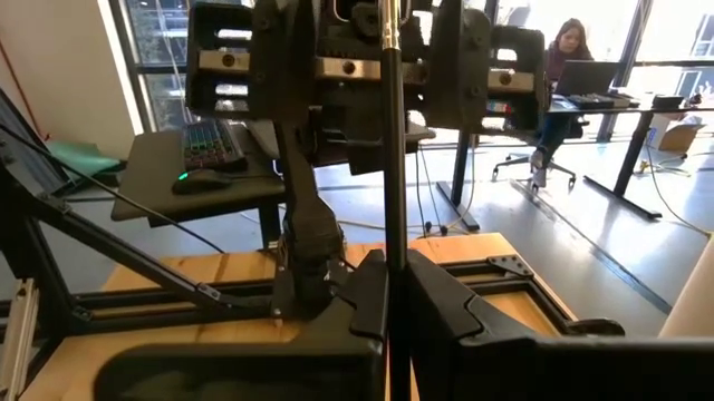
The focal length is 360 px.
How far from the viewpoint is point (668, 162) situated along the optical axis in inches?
139.35

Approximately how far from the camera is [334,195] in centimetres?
284.1

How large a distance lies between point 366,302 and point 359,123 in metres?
0.147

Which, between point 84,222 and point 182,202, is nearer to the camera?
point 84,222

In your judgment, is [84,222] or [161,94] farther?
[161,94]

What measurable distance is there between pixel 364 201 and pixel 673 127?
3260 mm

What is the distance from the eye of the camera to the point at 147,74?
3.137 m

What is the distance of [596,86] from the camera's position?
2426 millimetres

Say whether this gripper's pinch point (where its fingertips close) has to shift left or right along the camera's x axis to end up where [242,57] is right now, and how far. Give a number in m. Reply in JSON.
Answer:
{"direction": "left", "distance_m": 0.073}

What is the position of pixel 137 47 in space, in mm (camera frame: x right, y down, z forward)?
(-1937, -1313, 3052)

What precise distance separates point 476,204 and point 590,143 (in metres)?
1.842

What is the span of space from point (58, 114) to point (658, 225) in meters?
4.663

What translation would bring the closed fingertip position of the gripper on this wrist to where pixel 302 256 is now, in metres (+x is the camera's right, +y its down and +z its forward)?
(-0.098, 0.062, 0.407)

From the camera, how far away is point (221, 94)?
0.615 feet

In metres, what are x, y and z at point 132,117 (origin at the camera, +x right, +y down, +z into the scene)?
(-2.009, -0.721, 3.094)

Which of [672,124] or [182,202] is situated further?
[672,124]

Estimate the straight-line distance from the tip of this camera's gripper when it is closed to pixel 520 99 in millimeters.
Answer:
133

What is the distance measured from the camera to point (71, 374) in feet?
1.516

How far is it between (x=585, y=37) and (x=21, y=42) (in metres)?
4.236

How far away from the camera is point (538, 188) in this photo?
118.84 inches

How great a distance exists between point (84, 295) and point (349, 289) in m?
0.665

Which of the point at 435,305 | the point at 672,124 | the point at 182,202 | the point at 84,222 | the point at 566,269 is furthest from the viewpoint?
the point at 672,124

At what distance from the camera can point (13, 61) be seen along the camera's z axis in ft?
8.815

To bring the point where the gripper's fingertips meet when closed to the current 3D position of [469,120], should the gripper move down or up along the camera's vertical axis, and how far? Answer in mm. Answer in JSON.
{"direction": "up", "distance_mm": 58}

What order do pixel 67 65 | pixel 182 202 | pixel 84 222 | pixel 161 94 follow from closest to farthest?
pixel 84 222 < pixel 182 202 < pixel 67 65 < pixel 161 94

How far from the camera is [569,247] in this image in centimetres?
224.5

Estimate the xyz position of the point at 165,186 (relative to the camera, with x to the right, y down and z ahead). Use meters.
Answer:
(-0.453, -0.032, 0.818)
